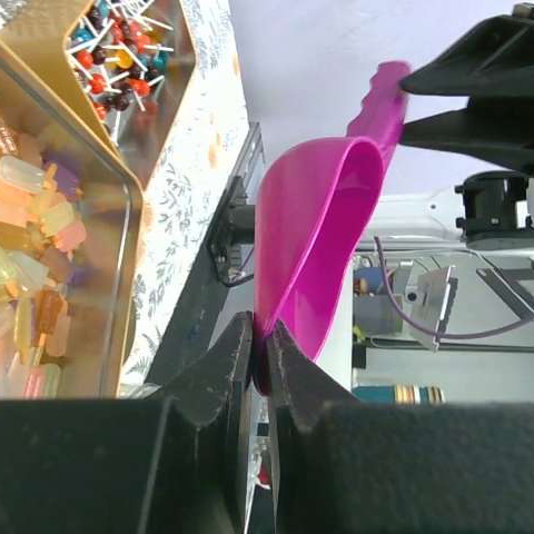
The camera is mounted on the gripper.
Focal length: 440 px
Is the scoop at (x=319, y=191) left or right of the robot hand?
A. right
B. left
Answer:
A
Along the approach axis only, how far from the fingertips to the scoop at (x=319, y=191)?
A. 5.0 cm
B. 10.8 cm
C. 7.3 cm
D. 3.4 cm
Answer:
D
